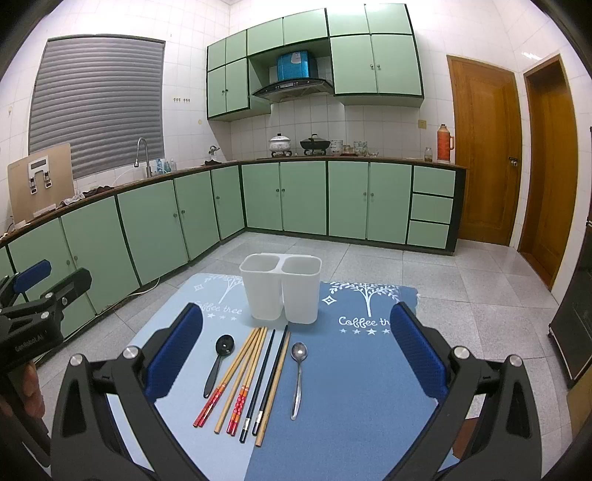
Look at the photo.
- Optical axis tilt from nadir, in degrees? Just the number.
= 68
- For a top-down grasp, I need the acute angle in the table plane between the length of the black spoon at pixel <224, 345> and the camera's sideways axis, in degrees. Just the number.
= 81
